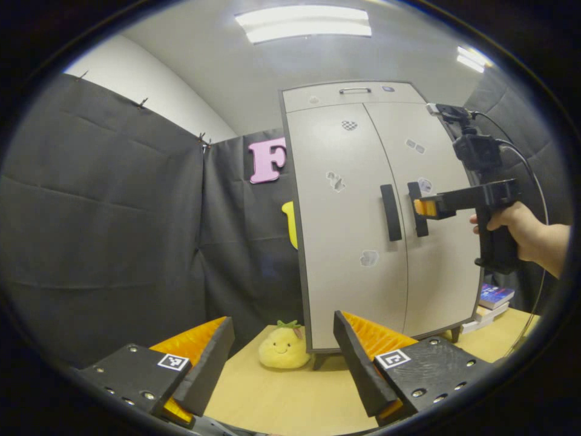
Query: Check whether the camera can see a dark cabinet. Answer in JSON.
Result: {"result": false}
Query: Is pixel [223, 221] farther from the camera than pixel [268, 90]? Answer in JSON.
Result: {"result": false}
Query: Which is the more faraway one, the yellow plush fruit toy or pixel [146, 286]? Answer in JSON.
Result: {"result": "pixel [146, 286]"}
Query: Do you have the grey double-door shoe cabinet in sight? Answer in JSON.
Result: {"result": true}
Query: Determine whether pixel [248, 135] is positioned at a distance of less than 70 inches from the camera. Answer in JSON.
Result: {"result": true}
